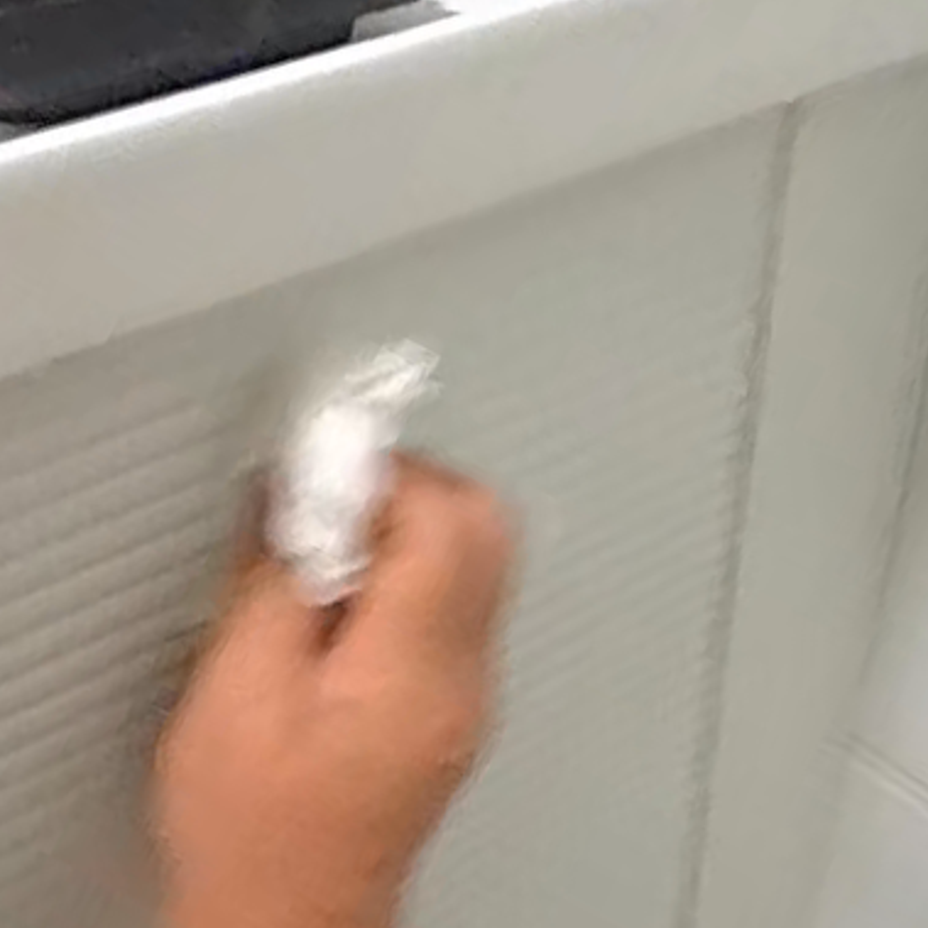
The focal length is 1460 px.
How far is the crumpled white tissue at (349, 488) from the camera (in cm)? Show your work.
Opposite edges: (414, 340), (311, 600)
True size ≈ 5.8 cm
Apparent size = sqrt((414 - 311)^2 + (600 - 340)^2) = 280 px
Depth = focal length * true size / apparent size = 1460 * 5.8 / 280 = 30.2 cm
